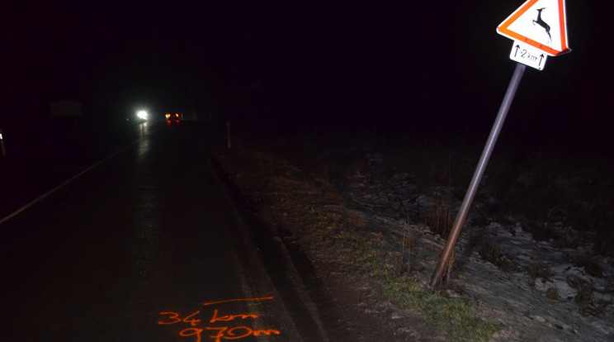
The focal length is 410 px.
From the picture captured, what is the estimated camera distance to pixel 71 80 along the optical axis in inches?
1698

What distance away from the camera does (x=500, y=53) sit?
63.2 ft

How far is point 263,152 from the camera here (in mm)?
19875

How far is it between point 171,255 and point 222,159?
10430 mm

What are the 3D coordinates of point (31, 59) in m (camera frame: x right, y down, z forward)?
(-24.10, -9.72, 35.50)

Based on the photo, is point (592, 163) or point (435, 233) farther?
point (592, 163)

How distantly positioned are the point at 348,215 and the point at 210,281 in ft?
11.2

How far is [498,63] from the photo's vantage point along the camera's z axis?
1945 cm

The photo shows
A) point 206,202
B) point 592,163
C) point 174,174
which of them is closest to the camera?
point 206,202

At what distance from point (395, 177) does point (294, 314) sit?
376 inches

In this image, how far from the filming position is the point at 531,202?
9125mm

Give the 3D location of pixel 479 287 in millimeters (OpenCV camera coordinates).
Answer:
(1994, 1344, 4699)

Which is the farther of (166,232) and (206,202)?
(206,202)

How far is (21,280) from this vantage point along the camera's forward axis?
481 cm

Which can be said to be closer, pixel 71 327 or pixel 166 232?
pixel 71 327

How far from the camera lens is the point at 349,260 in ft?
17.3

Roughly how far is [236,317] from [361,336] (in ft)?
4.02

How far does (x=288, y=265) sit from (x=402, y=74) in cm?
2440

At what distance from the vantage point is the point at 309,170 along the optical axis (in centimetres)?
1514

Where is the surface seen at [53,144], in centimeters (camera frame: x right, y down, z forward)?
(-1395, -143, 2228)

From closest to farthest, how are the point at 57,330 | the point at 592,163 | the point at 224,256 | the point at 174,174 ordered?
the point at 57,330 → the point at 224,256 → the point at 592,163 → the point at 174,174

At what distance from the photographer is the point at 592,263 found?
21.8ft

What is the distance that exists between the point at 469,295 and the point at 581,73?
44.5ft
